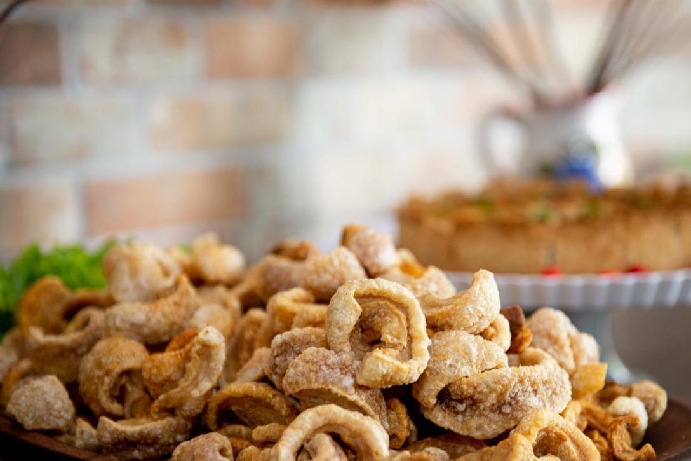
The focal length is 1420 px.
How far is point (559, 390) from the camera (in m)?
0.75
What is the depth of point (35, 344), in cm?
82.5
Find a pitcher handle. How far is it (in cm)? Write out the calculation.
Pixel: (487, 138)
Opposite edges: (490, 174), (507, 106)
Size in the image = sqrt((507 - 490)**2 + (174 - 106)**2) = 70 px
Physical size ~ 7.4 cm
Distance from the camera = focal length * physical size / size in the image = 1420 * 7.4 / 70 = 150.1 cm
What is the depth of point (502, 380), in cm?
73.5
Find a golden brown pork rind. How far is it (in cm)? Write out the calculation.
Pixel: (499, 399)
Opposite edges: (426, 417), (569, 383)
Size in the image = sqrt((569 - 426)**2 + (417 - 383)**2) = 147 px
Physical size ~ 7.7 cm
Distance from the camera = focal length * physical size / size in the image = 1420 * 7.7 / 147 = 74.4 cm
